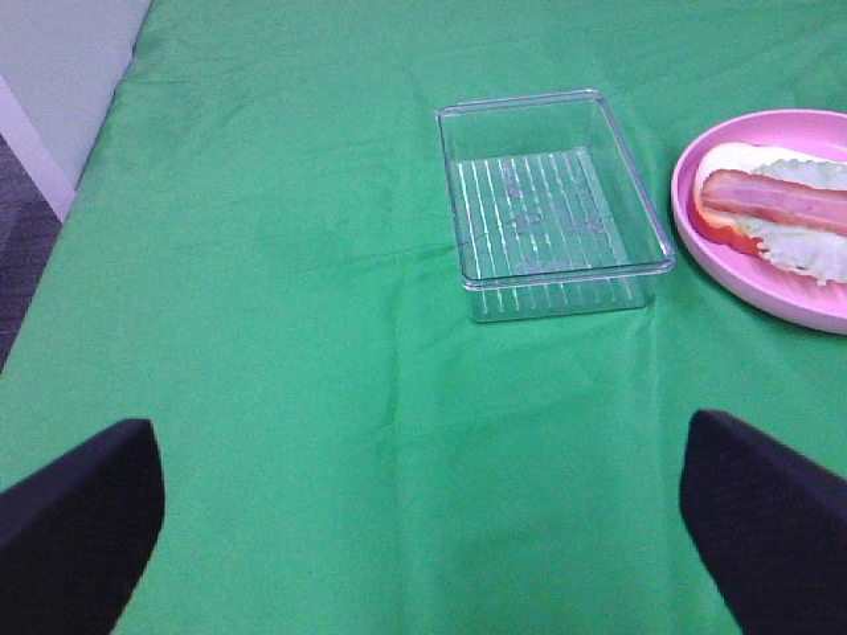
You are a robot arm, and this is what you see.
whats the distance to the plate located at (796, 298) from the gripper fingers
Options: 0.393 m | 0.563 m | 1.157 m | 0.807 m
0.393 m
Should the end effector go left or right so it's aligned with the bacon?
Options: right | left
right
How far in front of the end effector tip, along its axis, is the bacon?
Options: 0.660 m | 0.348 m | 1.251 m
0.348 m
